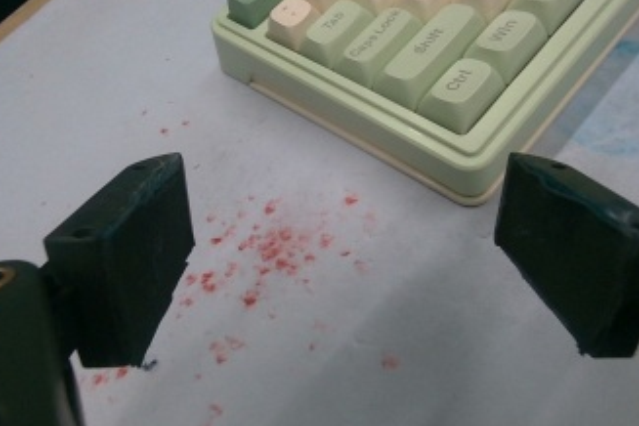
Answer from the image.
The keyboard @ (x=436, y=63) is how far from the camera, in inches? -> The keyboard @ (x=436, y=63) sits about 5.4 inches away.
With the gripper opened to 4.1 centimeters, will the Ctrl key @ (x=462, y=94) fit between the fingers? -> yep
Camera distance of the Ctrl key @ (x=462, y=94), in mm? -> Maybe 126 millimeters.
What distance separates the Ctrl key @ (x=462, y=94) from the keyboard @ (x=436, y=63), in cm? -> About 1.7 centimeters, straight-line.
